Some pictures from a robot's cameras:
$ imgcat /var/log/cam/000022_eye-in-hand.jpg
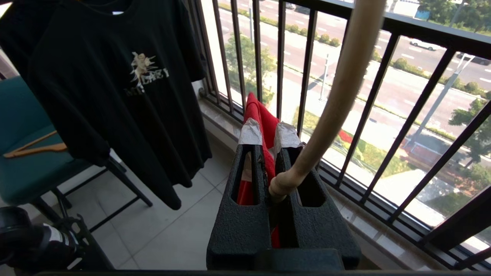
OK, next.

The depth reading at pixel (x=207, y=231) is 1.36 m.
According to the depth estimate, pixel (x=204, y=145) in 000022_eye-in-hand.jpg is 0.98 m from the camera.
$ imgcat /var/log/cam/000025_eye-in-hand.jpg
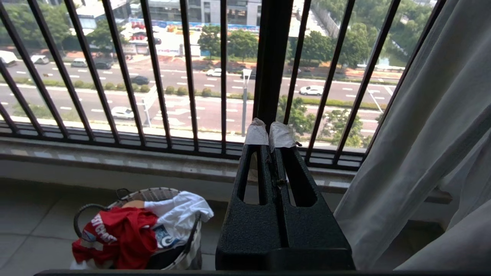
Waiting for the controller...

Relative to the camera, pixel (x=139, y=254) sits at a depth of 0.71 m.
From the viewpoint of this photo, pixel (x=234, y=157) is 1.15 m away.
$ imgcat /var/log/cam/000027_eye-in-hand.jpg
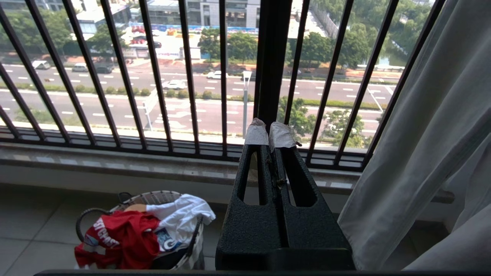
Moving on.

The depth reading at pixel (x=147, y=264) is 0.70 m.
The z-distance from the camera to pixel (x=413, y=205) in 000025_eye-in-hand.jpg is 0.50 m.
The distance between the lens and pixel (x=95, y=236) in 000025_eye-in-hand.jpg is 0.70 m.
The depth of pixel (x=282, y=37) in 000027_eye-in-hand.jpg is 0.80 m.
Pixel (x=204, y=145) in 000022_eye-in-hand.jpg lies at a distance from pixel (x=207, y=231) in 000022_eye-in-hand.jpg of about 0.62 m.
